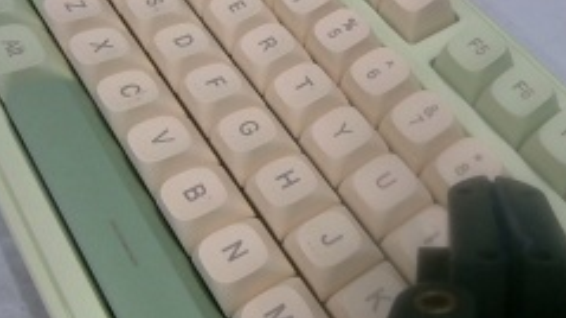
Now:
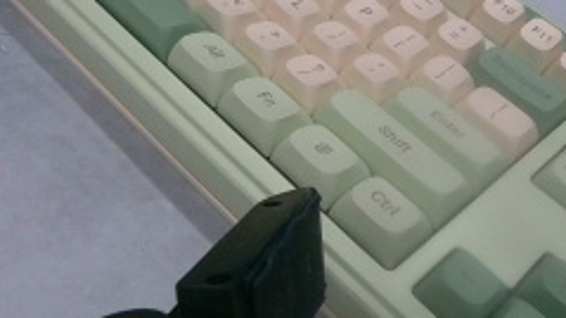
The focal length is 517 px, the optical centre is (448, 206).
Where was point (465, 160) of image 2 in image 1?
out of view
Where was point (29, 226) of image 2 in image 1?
out of view
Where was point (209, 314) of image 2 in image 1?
on the gripper
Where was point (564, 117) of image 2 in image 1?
out of view
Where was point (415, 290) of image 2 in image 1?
out of view
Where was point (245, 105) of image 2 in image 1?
out of view
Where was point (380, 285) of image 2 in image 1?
out of view
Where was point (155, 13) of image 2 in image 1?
out of view
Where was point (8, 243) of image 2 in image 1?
out of view
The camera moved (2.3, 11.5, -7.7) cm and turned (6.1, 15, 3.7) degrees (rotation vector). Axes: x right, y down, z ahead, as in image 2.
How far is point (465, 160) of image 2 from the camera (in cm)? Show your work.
Same point in image 1: out of view, so can't triangulate
Estimated depth ≈ 15.3 cm
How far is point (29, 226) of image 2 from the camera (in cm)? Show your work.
Same point in image 1: out of view, so can't triangulate
Estimated depth ≈ 13.2 cm
